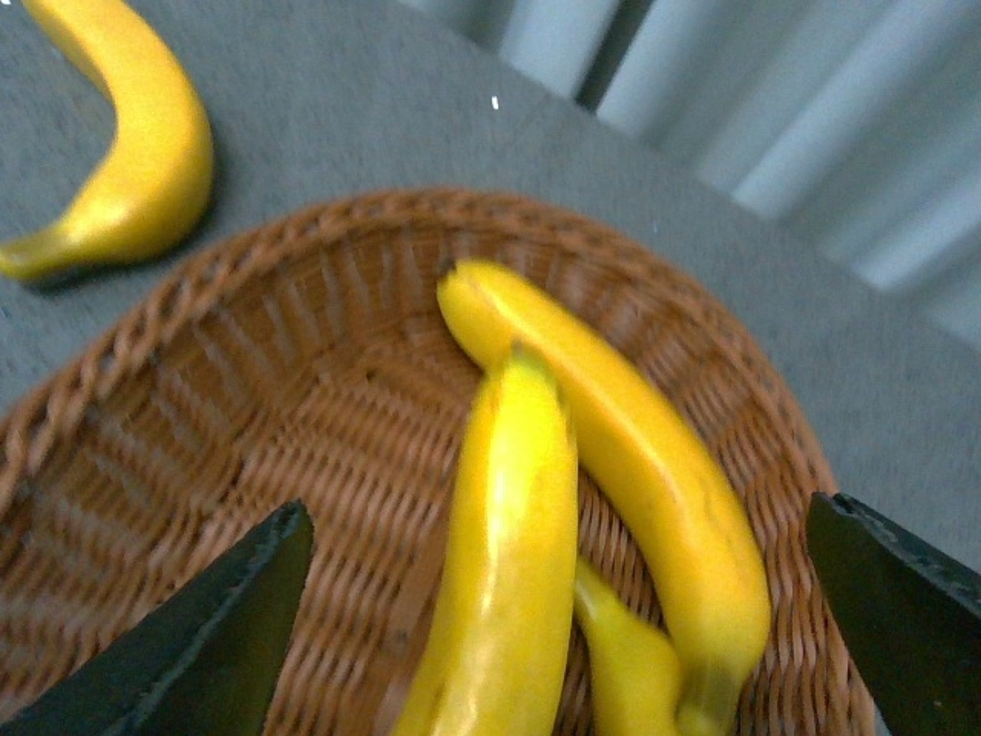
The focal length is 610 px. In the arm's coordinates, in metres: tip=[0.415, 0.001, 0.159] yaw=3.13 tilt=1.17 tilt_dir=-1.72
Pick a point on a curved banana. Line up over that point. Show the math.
Curved banana: pixel (635, 667)
Going straight down, the gripper lands at: (435, 615)
Offset right in the image ≈ 0.076 m
Offset up in the image ≈ -0.002 m
Image right, in the arm's axes = (cos(yaw), sin(yaw)) = (cos(3.13), sin(3.13)) = (-1.000, 0.012)
Image up, in the arm's axes = (-sin(yaw), cos(yaw)) = (-0.012, -1.000)
Move = offset right * image right + offset up * image up = 0.076 * (-1.000, 0.012) + (-0.002) * (-0.012, -1.000) = (-0.076, 0.003) m
New position = tip + move = (0.415, 0.001) + (-0.076, 0.003) = (0.339, 0.004) m
Distance to move = sqrt((-0.076)^2 + 0.003^2) = 0.076 m
Already lined up (within 0.02 m)? 0.076 >= 0.02, so no
